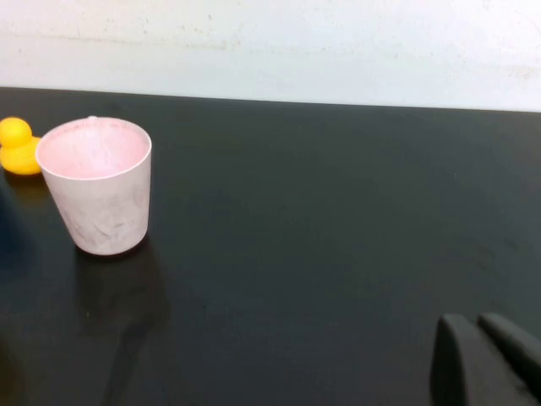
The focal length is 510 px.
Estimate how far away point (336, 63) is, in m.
0.653
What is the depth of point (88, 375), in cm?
34.2
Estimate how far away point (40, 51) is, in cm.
64.1
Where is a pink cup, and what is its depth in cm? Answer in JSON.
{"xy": [100, 186], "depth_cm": 37.0}
